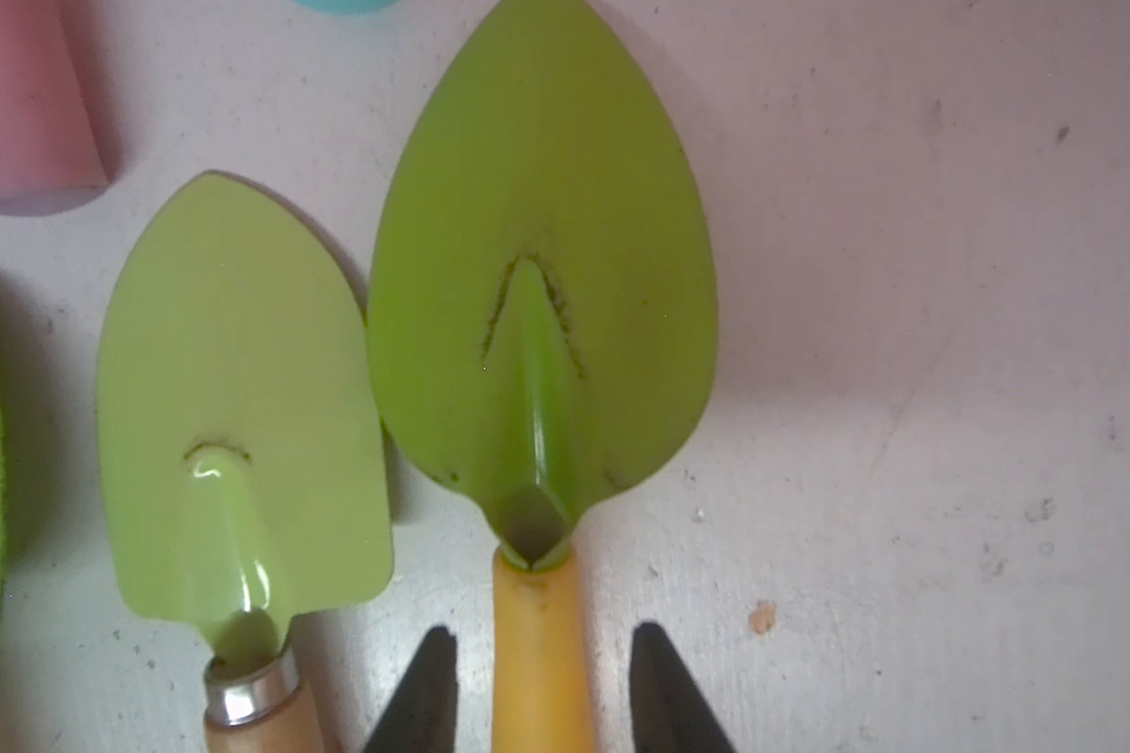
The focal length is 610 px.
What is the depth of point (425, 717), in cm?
7.4
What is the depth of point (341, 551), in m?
0.139
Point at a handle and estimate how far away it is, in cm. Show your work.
Position in the image: (542, 713)
Edge pixels: (493, 706), (590, 703)
Size in pixels = sqrt((590 - 493)^2 + (706 - 703)^2) = 97 px
True size ≈ 2.0 cm
Depth = focal length * true size / size in pixels = 610 * 2.0 / 97 = 12.6 cm
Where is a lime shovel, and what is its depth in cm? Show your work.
Position in the image: (542, 281)
Edge pixels: (382, 414), (695, 424)
Size in pixels = sqrt((695 - 382)^2 + (424 - 414)^2) = 313 px
True size ≈ 6.3 cm
Depth = focal length * true size / size in pixels = 610 * 6.3 / 313 = 12.3 cm
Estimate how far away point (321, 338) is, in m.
0.144
